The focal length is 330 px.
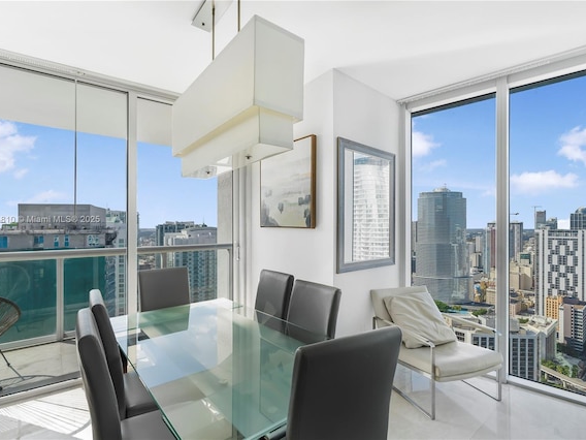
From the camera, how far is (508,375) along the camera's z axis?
9.16 ft

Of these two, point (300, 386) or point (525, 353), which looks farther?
point (525, 353)

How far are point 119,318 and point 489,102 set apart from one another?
363 centimetres

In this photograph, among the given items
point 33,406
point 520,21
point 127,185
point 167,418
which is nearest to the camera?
point 167,418

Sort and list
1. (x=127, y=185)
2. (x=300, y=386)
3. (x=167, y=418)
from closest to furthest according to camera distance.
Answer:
(x=300, y=386)
(x=167, y=418)
(x=127, y=185)

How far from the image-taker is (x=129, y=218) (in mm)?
3127

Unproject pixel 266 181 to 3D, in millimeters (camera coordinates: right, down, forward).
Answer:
(-271, -403, 3380)

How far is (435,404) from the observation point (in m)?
2.45

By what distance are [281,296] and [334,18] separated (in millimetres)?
1962

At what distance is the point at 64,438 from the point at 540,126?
421 cm

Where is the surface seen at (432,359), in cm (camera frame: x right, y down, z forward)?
(97, 97, 224)

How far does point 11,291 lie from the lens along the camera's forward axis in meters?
2.70

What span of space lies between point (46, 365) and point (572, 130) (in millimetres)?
4774

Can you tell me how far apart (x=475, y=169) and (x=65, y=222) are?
12.2ft

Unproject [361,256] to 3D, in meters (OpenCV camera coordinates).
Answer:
(0.63, 0.33, 2.96)

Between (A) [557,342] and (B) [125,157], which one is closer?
(A) [557,342]

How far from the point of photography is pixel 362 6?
77.1 inches

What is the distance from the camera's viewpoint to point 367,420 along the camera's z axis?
118 centimetres

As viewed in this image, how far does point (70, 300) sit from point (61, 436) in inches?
45.8

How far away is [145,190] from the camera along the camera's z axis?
3.26 m

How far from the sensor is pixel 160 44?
2410 millimetres

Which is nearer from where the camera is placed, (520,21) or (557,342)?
(520,21)

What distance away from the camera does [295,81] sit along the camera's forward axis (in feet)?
4.40
